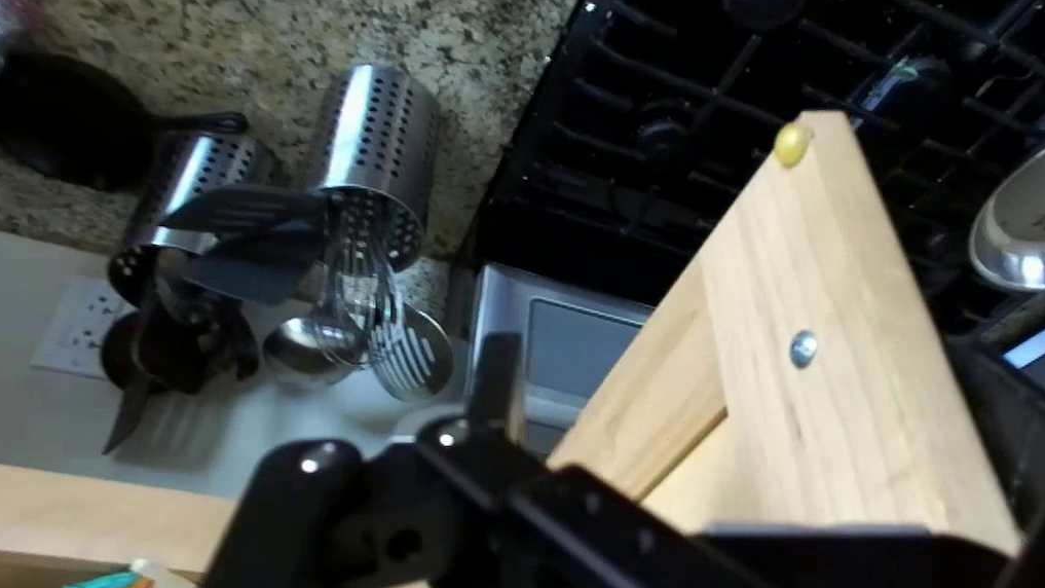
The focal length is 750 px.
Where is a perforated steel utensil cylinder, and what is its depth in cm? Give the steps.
Pixel: (378, 126)
Opposite edges: (310, 158), (431, 174)
Size in the image = sqrt((431 - 310)^2 + (174 - 158)^2) = 122 px
Actual size ≈ 10.8 cm
Depth = focal length * actual size / size in the image = 750 * 10.8 / 122 = 66.4 cm
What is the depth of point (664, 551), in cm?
8.3
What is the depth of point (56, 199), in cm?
78.5
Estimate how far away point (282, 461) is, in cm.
10.6
